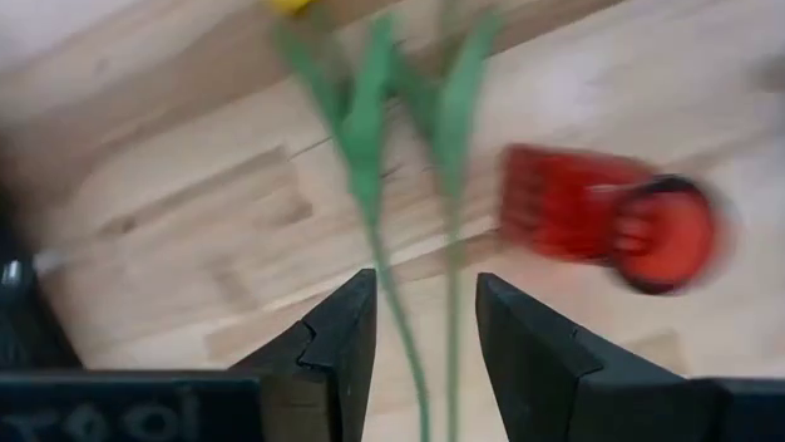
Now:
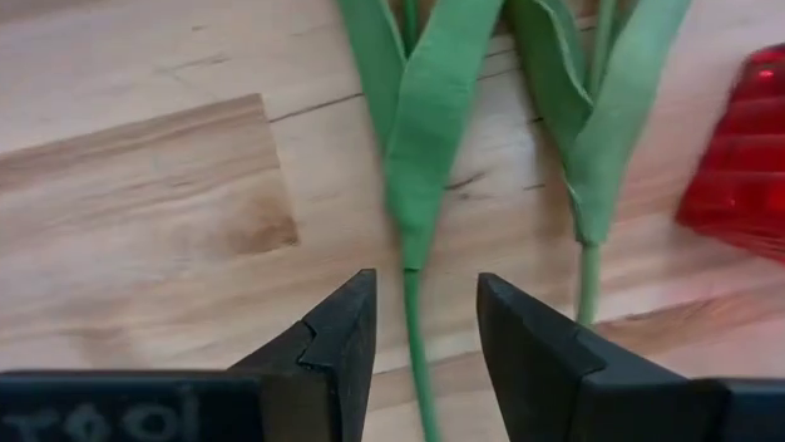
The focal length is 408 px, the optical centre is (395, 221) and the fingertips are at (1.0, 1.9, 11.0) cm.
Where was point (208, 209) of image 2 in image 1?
[268, 205]
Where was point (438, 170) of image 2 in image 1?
[373, 170]
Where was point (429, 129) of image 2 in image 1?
[363, 151]
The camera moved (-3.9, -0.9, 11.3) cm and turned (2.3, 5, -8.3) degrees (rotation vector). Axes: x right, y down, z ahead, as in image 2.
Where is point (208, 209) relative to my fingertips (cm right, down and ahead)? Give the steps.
In image 1: (268, 205)
Lens distortion: small
Corrected for the turn = (268, 205) rotated by (-2.3, -5, 8.3) degrees = (231, 200)
Shift in x = 231 − 208 = 23 px
Pixels from centre = 231 − 395 = -164 px
Depth = (focal length × move right − pixels from centre × move ahead) ÷ shift = (408 × (-3.9) − (-164) × 11.3) ÷ 23 = (-1591.2 − (-1853.2)) ÷ 23 = 262 ÷ 23 = 11.4 cm
Right of the camera = (x − centre x) × depth ÷ focal length = (208 − 395) × 11.4 ÷ 408 = -5.2 cm
Down from the camera = (y − centre y) × depth ÷ focal length = (209 − 221) × 11.4 ÷ 408 = -0.3 cm
From the fingertips = (right, down, depth) − fingertips = (-5.2, -0.3, 11.4) − (1.0, 1.9, 11.0) = (-6.2, -2.2, 0.4) cm
Between the fingers? no
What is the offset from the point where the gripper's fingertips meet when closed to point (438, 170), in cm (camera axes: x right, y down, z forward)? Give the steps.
In image 1: (373, 170)
Lens distortion: small
Corrected for the turn = (373, 170) rotated by (-2.3, -5, 8.3) degrees = (344, 181)
Shift in x = 344 − 438 = -94 px
Pixels from centre = 344 − 395 = -51 px
Depth = (focal length × move right − pixels from centre × move ahead) ÷ shift = (408 × (-3.9) − (-51) × 11.3) ÷ (-94) = (-1591.2 − (-576.3)) ÷ (-94) = -1014.9 ÷ (-94) = 10.8 cm
Right of the camera = (x − centre x) × depth ÷ focal length = (438 − 395) × 10.8 ÷ 408 = 1.1 cm
Down from the camera = (y − centre y) × depth ÷ focal length = (170 − 221) × 10.8 ÷ 408 = -1.4 cm
From the fingertips = (right, down, depth) − fingertips = (1.1, -1.4, 10.8) − (1.0, 1.9, 11.0) = (0.1, -3.3, -0.2) cm
Between the fingers? no
